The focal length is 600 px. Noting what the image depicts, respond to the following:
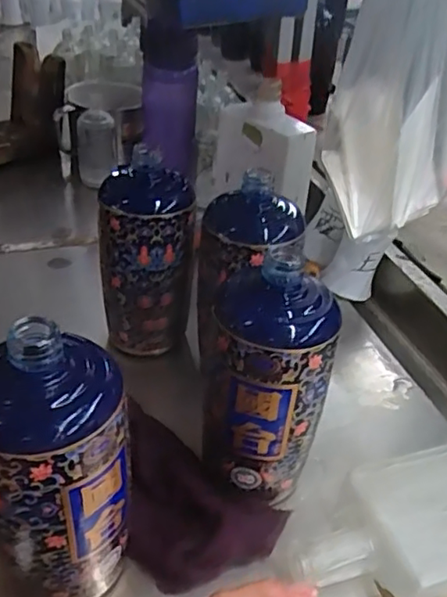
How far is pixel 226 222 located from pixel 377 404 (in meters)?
0.217

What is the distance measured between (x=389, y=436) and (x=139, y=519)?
0.221 metres

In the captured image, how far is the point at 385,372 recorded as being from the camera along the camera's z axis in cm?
57.2

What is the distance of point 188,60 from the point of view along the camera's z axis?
0.746 meters

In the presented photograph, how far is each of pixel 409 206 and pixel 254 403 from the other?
0.242m

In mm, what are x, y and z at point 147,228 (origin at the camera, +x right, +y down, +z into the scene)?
(-62, -57, 483)

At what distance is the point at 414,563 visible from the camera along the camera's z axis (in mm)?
363

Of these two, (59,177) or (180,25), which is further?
(59,177)

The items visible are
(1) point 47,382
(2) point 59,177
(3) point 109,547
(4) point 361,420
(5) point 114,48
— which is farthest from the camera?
(5) point 114,48

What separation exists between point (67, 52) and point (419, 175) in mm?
808

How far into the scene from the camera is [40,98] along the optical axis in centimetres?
90.1

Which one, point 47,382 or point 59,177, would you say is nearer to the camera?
point 47,382

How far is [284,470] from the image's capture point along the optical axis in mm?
414

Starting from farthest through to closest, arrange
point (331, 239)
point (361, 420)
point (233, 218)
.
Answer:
point (331, 239) → point (361, 420) → point (233, 218)

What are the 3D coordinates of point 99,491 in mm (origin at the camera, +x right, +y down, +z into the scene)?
(-64, 100, 314)

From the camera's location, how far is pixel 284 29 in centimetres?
61.0

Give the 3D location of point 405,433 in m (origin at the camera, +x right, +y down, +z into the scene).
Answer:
(0.154, 0.114, 0.513)

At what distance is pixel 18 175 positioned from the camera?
2.765 feet

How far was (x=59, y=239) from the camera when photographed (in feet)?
2.361

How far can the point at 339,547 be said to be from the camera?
1.256 feet

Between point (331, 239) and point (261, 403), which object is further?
point (331, 239)

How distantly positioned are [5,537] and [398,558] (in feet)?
0.747

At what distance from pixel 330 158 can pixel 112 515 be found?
304mm
